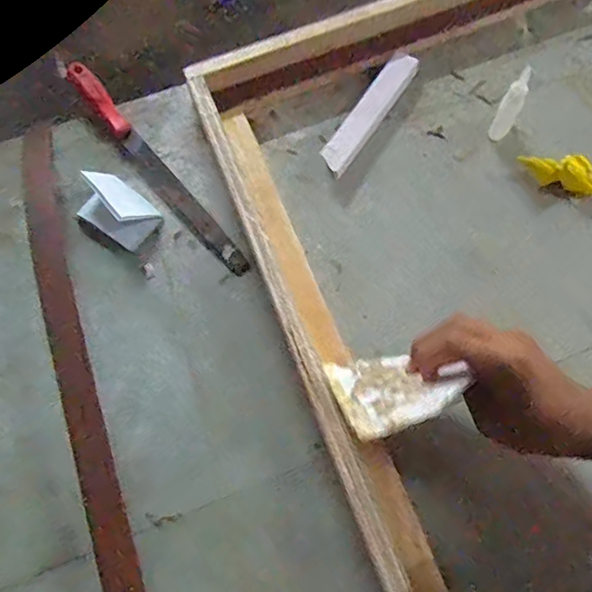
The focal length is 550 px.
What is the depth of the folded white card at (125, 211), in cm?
53.6
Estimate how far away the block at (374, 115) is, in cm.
58.4
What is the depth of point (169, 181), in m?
0.54
